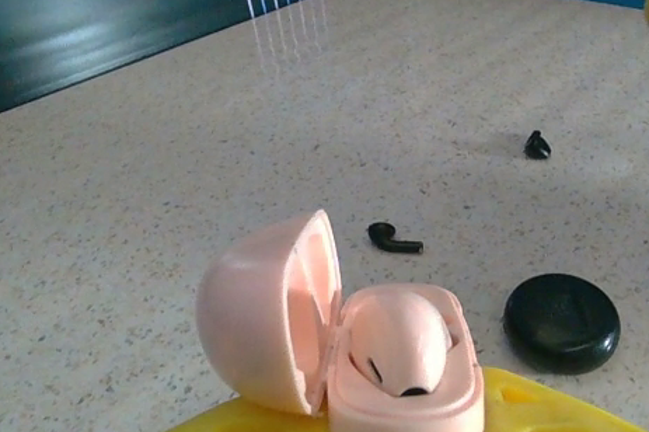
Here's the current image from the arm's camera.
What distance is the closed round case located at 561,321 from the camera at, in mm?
Approx. 229mm
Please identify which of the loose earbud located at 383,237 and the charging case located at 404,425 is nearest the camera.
The charging case
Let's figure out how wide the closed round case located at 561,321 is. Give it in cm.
Approx. 5cm
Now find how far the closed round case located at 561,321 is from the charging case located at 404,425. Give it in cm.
Approx. 18cm
